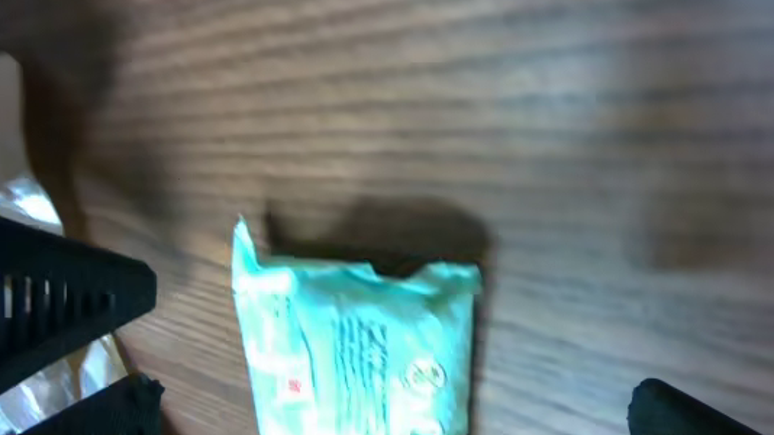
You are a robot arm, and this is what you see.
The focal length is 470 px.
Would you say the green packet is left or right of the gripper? left
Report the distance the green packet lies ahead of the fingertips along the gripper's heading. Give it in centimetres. 3.4 cm
